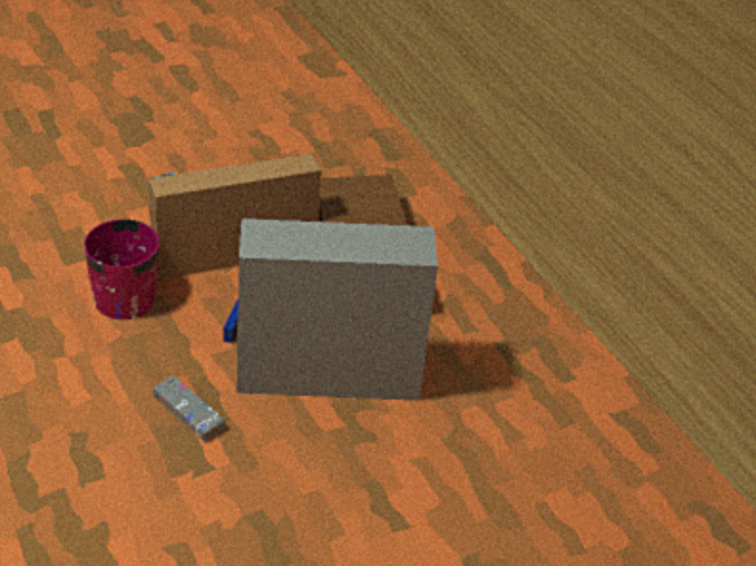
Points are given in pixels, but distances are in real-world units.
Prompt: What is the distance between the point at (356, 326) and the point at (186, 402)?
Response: 6.5 in

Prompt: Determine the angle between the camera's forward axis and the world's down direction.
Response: 48 degrees

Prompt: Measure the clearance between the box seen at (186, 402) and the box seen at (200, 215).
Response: 5.5 in

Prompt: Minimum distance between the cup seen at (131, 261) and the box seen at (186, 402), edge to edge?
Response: 3.6 in

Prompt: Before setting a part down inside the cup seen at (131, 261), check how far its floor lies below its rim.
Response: 2.7 in

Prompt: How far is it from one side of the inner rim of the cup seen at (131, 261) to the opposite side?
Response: 2.6 in

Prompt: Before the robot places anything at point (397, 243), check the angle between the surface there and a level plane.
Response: 0 degrees

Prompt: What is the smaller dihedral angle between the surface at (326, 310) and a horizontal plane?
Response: 90 degrees

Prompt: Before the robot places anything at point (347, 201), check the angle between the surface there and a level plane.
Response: 0 degrees

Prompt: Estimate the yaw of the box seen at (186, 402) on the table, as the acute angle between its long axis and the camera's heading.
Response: 49 degrees

